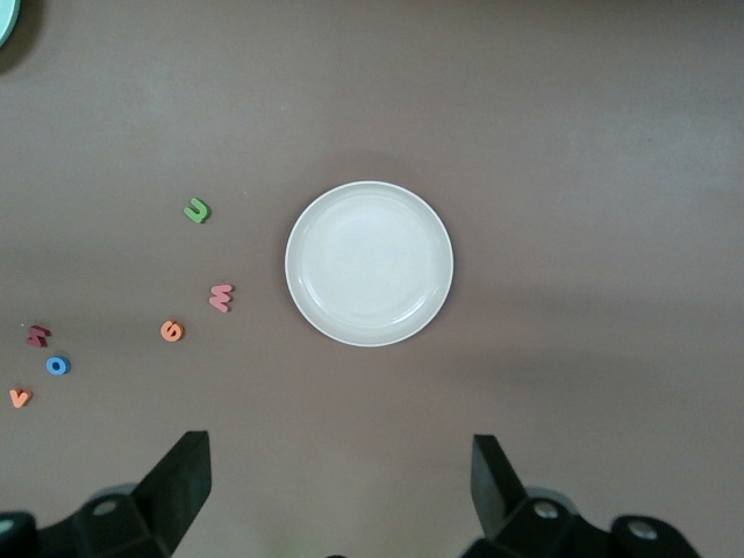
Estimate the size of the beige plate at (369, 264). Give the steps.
Actual span ≈ 19.9 cm
Opposite edges: (285, 264), (453, 264)
Apparent span = 453 - 285 = 168 px
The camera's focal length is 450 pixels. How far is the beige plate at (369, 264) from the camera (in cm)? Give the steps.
Depth = focal length * actual span / apparent span = 450 * 19.9 / 168 = 53.3 cm
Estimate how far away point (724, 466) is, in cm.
59.9
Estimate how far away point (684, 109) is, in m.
0.513
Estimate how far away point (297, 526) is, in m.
0.630
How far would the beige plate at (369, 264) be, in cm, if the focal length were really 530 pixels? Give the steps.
Depth = focal length * actual span / apparent span = 530 * 19.9 / 168 = 62.8 cm
